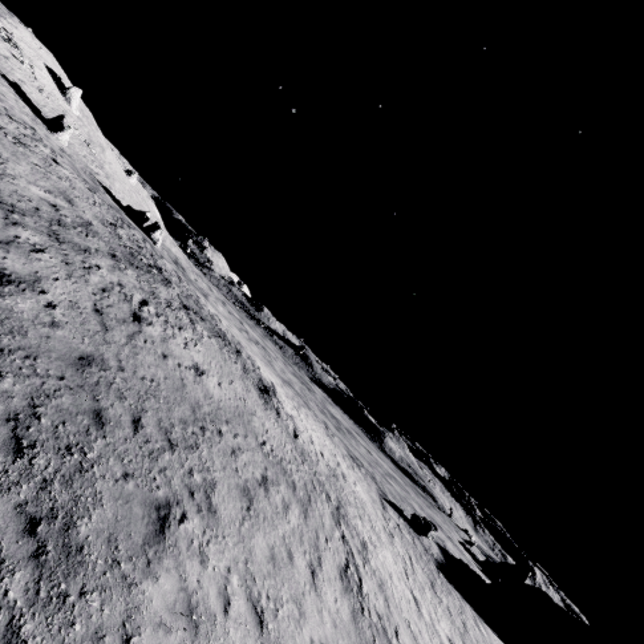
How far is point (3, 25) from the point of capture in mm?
48923

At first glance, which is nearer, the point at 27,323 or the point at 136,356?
the point at 27,323

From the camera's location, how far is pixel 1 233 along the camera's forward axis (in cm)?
1048

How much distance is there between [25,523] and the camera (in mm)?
5581

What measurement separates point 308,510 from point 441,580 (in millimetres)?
19546

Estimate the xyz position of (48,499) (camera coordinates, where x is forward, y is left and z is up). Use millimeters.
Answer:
(6152, 4229, -2747)

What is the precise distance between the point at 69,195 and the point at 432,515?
71.6m

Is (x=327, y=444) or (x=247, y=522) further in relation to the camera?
(x=327, y=444)

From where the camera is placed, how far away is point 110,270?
15.9m

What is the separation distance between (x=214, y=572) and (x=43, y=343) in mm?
6043

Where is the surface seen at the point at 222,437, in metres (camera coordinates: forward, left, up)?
(13.32, 3.25, -3.71)

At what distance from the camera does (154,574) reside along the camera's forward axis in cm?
688

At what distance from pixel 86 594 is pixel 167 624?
1.52 m

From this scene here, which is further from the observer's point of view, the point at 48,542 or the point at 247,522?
the point at 247,522

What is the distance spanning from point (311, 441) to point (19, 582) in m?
21.3

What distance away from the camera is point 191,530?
8544mm

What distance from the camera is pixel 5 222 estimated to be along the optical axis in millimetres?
11006

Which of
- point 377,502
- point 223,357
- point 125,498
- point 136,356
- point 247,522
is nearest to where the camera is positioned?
point 125,498

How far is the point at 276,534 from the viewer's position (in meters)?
11.9

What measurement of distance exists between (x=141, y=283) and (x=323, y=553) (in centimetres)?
1314

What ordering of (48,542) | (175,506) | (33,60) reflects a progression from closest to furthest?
1. (48,542)
2. (175,506)
3. (33,60)

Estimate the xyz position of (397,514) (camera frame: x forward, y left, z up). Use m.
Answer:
(33.96, -5.71, -15.12)

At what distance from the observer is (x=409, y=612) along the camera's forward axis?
18133 mm
